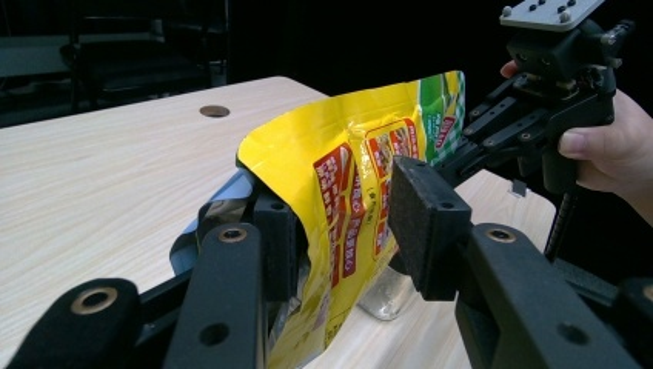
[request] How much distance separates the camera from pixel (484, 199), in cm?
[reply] ~49.3 centimetres
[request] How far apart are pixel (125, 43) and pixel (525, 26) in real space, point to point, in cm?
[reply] ~154.1 centimetres
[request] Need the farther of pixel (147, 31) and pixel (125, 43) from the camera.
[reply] pixel (147, 31)
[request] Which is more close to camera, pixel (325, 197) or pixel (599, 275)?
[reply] pixel (325, 197)
